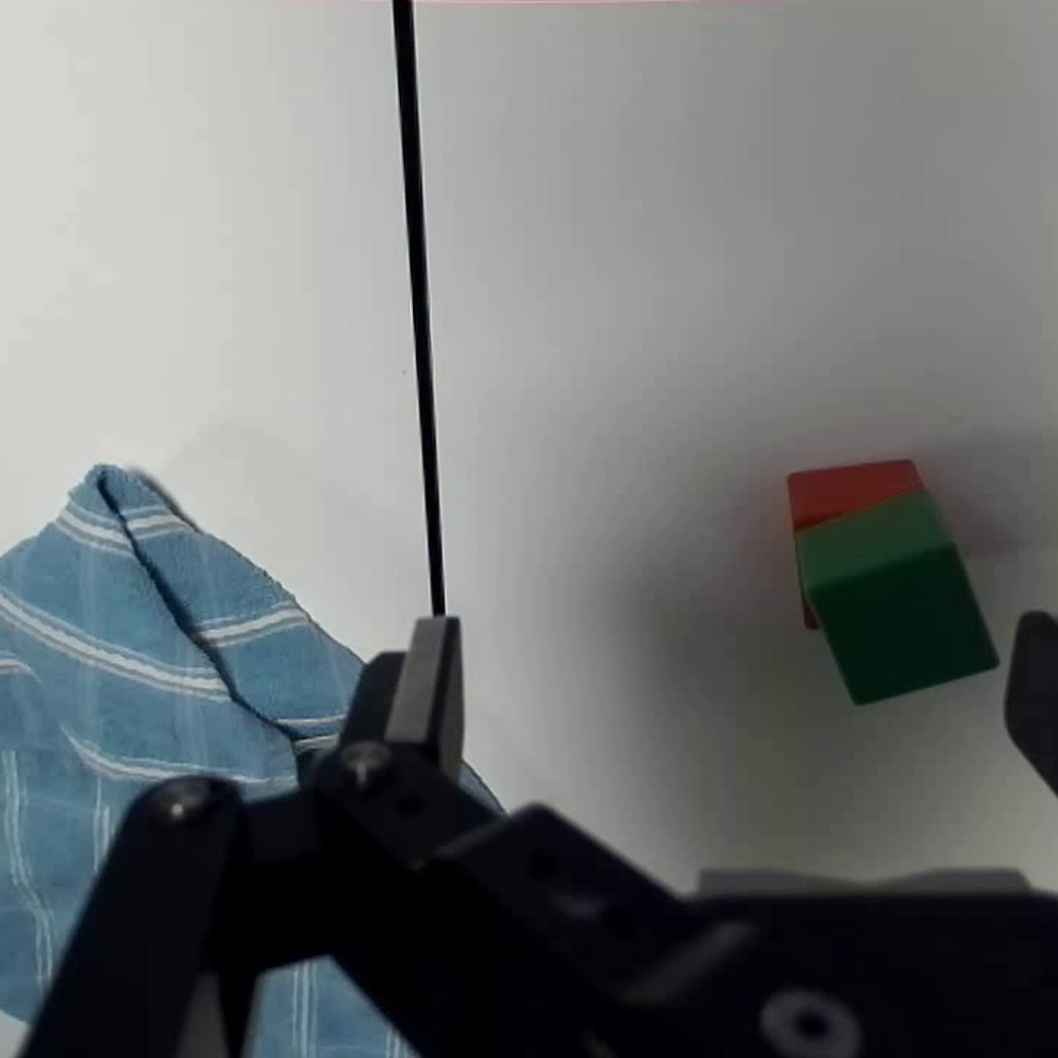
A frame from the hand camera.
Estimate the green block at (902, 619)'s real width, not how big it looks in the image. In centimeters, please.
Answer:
5 centimeters
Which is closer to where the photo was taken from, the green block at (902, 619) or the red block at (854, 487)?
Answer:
The green block
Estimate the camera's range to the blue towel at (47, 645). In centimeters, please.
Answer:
47 centimeters
